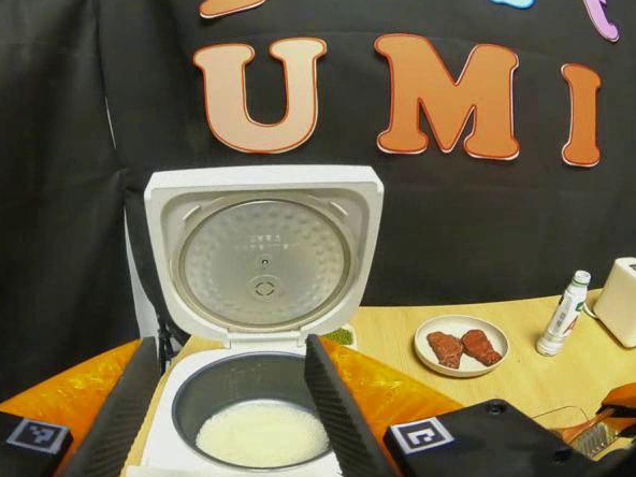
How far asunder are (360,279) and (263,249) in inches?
4.50

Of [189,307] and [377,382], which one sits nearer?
[377,382]

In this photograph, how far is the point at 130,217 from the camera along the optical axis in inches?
37.76

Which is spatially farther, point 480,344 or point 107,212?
point 107,212

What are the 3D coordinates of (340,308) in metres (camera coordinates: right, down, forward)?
(0.029, 0.095, 0.403)

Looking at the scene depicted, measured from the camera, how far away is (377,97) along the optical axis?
0.692 meters

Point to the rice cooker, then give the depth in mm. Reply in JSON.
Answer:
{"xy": [258, 447], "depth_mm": 355}

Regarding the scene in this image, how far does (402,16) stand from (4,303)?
1.119 meters

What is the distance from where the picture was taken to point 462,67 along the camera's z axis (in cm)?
62.8

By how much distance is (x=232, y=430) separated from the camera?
0.380 meters

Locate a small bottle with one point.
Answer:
(562, 315)

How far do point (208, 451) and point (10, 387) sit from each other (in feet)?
1.769

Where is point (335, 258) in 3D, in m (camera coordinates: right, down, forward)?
(0.019, 0.024, 0.364)

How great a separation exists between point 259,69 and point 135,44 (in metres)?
0.407

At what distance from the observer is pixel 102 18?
26.66 inches

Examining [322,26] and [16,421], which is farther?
[322,26]

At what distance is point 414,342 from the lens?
0.621 meters

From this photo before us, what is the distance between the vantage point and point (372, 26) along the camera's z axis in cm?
63.0

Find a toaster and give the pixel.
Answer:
[632, 302]

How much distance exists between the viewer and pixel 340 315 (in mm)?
410
